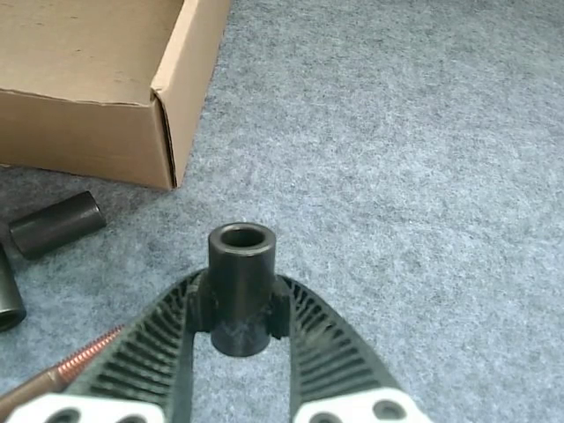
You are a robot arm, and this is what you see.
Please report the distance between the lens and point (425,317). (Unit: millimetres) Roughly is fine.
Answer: 182 mm
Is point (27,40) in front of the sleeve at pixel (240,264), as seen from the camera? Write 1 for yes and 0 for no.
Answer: 0
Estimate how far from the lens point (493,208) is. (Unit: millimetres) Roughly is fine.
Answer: 218 mm
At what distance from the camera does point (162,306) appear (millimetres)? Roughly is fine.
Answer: 103 mm
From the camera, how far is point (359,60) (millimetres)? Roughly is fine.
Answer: 267 mm
